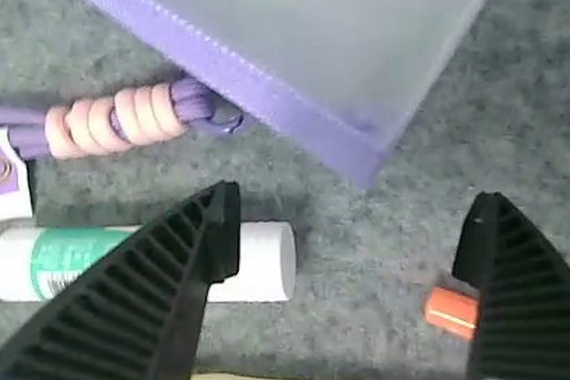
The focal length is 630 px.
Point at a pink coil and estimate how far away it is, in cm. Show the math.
Position in the image: (80, 129)
Edges: (108, 97), (120, 151)
Apparent size = sqrt((120 - 108)**2 + (151 - 97)**2) = 55 px
Real size ~ 1.7 cm
Distance from the camera = focal length * real size / apparent size = 630 * 1.7 / 55 = 19.5 cm
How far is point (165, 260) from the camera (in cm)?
10.6
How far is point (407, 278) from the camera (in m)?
0.167
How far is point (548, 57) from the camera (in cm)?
16.5
